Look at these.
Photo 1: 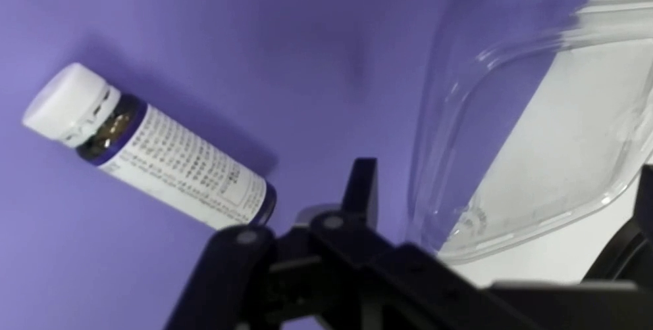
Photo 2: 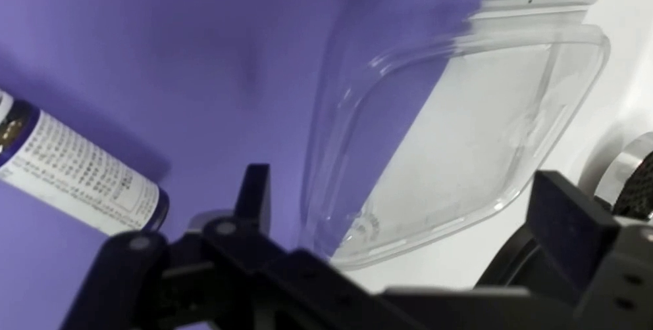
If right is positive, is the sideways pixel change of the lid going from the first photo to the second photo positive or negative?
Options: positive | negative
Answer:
negative
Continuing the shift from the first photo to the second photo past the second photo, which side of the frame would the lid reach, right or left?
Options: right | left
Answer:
left
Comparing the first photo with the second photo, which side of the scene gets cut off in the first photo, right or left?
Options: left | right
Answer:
right
